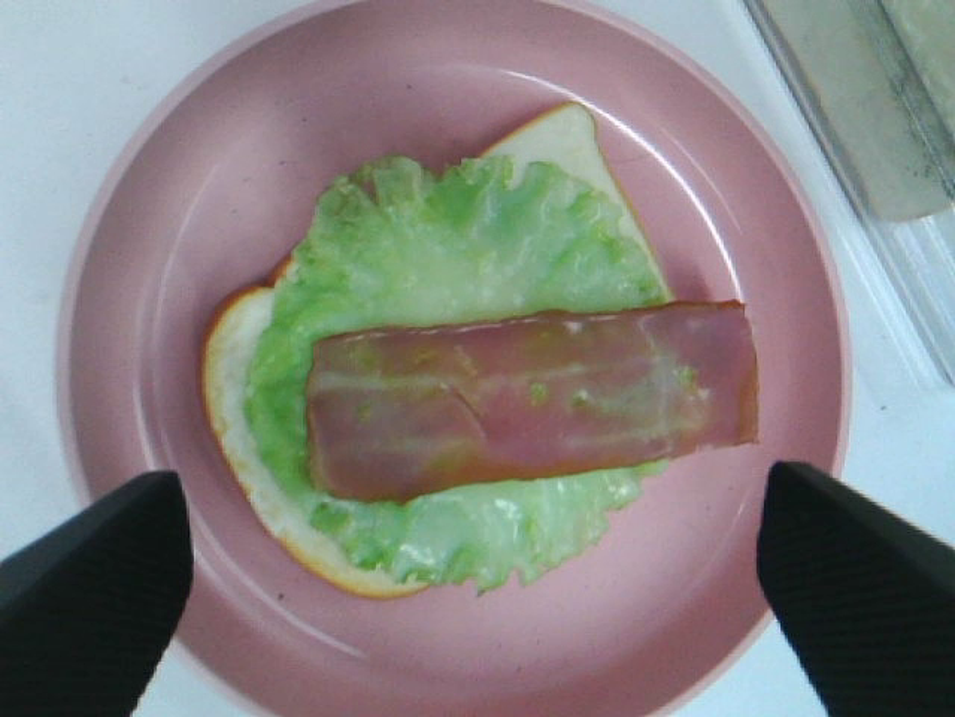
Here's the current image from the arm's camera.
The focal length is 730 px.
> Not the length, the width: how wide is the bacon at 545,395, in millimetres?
43
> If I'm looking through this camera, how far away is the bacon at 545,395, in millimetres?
193
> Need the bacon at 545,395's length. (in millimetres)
123
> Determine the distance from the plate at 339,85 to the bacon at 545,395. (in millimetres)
100
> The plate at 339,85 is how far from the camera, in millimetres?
200
